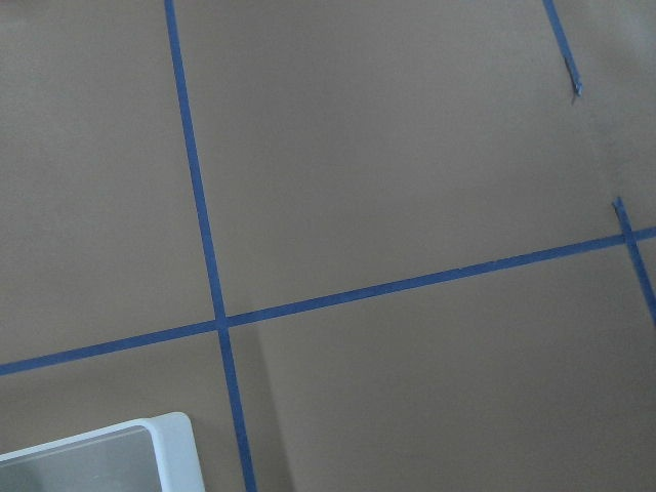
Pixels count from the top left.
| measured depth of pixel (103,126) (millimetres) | 464 |
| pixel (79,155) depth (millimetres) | 463 |
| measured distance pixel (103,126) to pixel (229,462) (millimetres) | 339 |
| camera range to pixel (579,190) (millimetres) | 434 |
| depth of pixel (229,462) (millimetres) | 426 |
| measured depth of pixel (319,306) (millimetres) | 437 |
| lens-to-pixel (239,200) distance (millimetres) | 450 |
